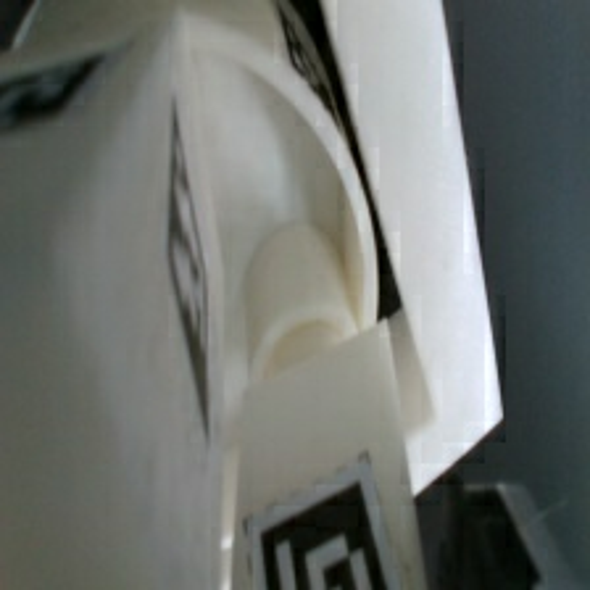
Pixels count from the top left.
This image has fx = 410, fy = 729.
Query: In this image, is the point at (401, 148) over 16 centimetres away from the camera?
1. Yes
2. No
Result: 2.
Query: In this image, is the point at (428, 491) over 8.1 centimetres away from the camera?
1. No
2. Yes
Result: 2.
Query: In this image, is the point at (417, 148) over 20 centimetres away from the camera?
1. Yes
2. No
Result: 2.
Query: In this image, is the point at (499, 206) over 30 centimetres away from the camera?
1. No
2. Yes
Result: 1.
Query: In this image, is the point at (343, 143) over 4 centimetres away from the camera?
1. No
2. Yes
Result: 2.
